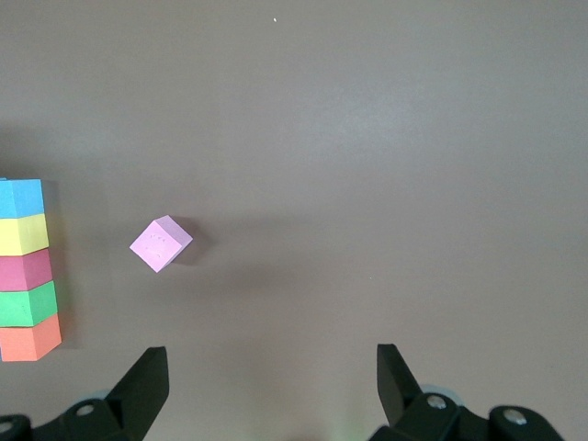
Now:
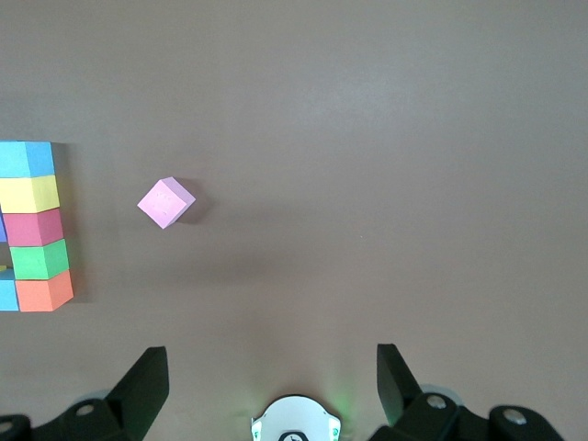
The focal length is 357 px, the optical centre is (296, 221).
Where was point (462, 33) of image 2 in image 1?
[475, 63]
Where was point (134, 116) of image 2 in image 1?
[128, 152]
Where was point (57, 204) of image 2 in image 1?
[46, 244]
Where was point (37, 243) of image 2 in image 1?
[22, 287]
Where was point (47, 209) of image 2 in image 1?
[34, 251]
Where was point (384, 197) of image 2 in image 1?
[394, 235]
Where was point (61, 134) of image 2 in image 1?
[51, 171]
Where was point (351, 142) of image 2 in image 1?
[358, 178]
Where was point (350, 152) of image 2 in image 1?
[357, 188]
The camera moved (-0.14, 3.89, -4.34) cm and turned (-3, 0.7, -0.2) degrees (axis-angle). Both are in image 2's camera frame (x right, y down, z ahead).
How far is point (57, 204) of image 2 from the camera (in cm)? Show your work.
In image 1: (46, 244)
Lens distortion: small
Corrected for the turn = (46, 244) rotated by (3, -0.7, 0.2) degrees = (40, 225)
Disparity in y = 225 - 204 = 21 px
Pixels from centre = 225 - 221 = 4 px
Depth = (focal length × move down - pixels from centre × move ahead) / disparity = (357 × 3.89 - 4 × (-4.34)) / 21 = (1388.73 - (-17.36)) / 21 = 1406.09 / 21 = 67.0 cm
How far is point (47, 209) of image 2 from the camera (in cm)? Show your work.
In image 1: (34, 251)
Lens distortion: small
Corrected for the turn = (34, 251) rotated by (3, -0.7, 0.2) degrees = (28, 232)
Disparity in y = 232 - 209 = 23 px
Pixels from centre = 232 - 221 = 11 px
Depth = (focal length × move down - pixels from centre × move ahead) / disparity = (357 × 3.89 - 11 × (-4.34)) / 23 = (1388.73 - (-47.74)) / 23 = 1436.47 / 23 = 62.5 cm
